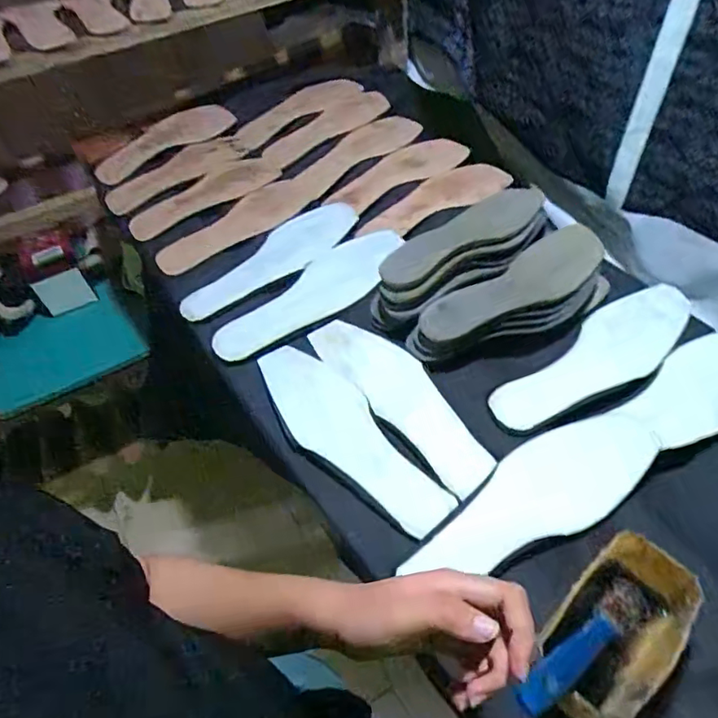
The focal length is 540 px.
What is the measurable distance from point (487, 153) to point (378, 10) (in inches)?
13.34

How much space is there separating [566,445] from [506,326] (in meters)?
0.146

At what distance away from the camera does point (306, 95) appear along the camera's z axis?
0.980m

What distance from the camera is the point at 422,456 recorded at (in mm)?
518

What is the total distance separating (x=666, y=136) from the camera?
732mm

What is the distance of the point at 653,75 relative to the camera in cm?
70.6

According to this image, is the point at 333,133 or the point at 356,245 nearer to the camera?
the point at 356,245

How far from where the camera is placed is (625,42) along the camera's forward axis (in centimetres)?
71.4

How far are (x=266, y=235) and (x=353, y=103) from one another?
1.115 ft

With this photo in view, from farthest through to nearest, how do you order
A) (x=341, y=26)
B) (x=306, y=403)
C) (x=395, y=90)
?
(x=395, y=90), (x=341, y=26), (x=306, y=403)

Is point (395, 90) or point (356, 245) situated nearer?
point (356, 245)

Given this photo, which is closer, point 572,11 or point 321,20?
point 572,11

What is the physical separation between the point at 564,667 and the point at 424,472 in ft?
0.662

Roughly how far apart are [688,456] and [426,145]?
0.584 meters

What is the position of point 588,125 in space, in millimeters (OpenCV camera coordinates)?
(366, -370, 862)

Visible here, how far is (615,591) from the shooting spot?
1.372 feet

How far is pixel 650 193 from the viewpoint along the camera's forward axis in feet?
2.627

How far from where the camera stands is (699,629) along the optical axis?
0.435 meters

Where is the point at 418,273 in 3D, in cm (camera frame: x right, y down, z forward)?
(6.6, -9.3, 59.2)

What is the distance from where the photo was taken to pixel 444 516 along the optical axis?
48.6 centimetres

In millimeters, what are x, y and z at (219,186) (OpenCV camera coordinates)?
(-210, -260, 830)

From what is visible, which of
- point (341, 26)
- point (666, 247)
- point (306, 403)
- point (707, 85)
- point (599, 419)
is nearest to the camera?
point (599, 419)

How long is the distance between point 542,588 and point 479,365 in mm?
233
